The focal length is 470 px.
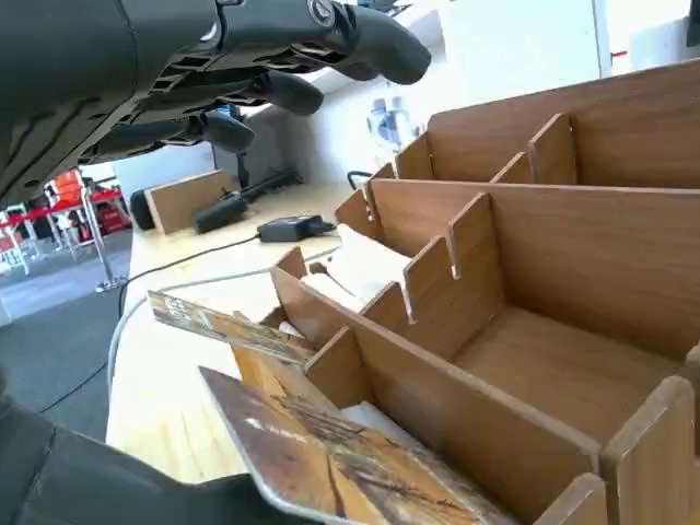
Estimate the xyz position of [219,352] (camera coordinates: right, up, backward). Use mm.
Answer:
(-108, -75, -381)

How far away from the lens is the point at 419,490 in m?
0.10

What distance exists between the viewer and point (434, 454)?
0.15 metres

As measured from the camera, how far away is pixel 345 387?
17.6 cm

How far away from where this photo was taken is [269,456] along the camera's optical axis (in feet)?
0.25

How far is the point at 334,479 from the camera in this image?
0.271 feet

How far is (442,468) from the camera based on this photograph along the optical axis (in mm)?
133

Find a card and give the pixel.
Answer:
[334,465]

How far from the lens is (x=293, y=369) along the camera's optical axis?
17.5cm

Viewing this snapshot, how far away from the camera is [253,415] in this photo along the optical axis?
0.09 meters

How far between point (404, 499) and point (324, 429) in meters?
0.03

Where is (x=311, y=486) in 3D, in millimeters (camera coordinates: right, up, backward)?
(-6, -36, -74)
